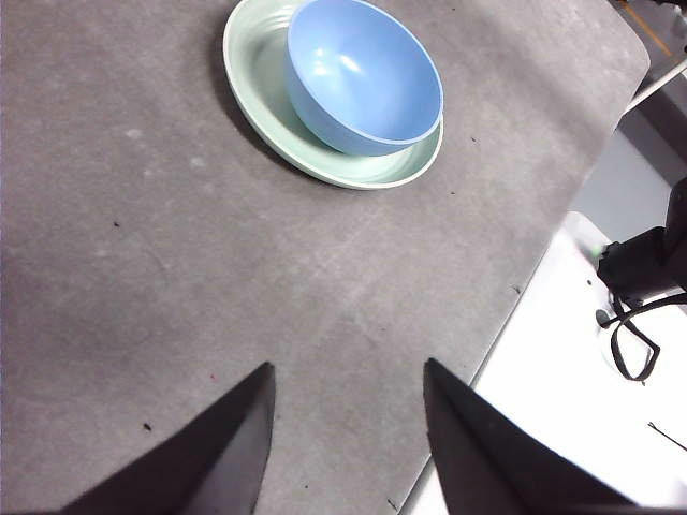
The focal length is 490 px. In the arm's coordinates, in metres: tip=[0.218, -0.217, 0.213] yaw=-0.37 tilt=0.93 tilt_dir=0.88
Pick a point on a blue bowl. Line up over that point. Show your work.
Blue bowl: at (363, 85)
Spot straight below the gripper: (221, 463)
Gap right in the image ≈ 0.085 m
Gap up in the image ≈ 0.322 m
Image right, in the arm's axes = (cos(yaw), sin(yaw)) = (cos(-0.37), sin(-0.37)) = (0.932, -0.362)
Image up, in the arm's axes = (-sin(yaw), cos(yaw)) = (0.362, 0.932)
Move = gap right × image right + gap up × image up = 0.085 × (0.932, -0.362) + 0.322 × (0.362, 0.932) = (0.196, 0.269) m
New position = tip + move = (0.218, -0.217) + (0.196, 0.269) = (0.414, 0.052) m
Length of the move = √(0.196² + 0.269²) = 0.333 m
Lined up before the move (within 0.02 m)? 0.333 ≥ 0.02, so no
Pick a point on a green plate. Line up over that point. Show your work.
Green plate: at (256, 27)
Spot straight below the gripper: (221, 463)
Gap right in the image ≈ -0.018 m, ignoring height (the point only appears right of the landing spot because of the viewpoint)
Gap up in the image ≈ 0.330 m
Image right, in the arm's axes = (cos(yaw), sin(yaw)) = (cos(-0.37), sin(-0.37)) = (0.932, -0.362)
Image up, in the arm's axes = (-sin(yaw), cos(yaw)) = (0.362, 0.932)
Move = gap right × image right + gap up × image up = -0.018 × (0.932, -0.362) + 0.330 × (0.362, 0.932) = (0.103, 0.314) m
New position = tip + move = (0.218, -0.217) + (0.103, 0.314) = (0.321, 0.097) m
Length of the move = √(0.103² + 0.314²) = 0.330 m
Lined up before the move (within 0.02 m)? 0.330 ≥ 0.02, so no
